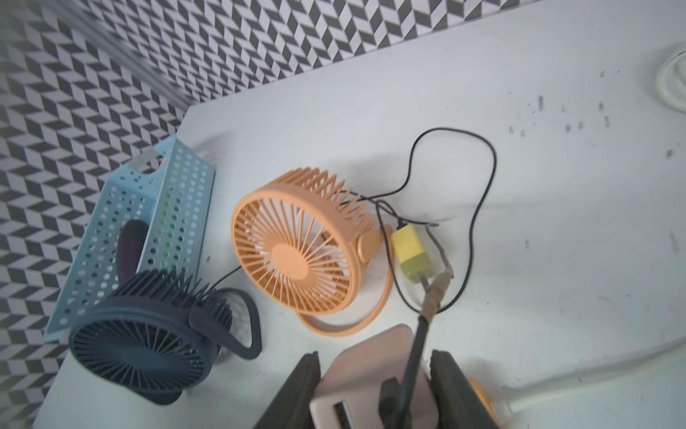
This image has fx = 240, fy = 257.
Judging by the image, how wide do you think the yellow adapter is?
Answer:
2.6 cm
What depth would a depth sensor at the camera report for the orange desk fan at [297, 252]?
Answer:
20.8 cm
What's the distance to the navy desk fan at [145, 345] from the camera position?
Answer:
23.6 cm
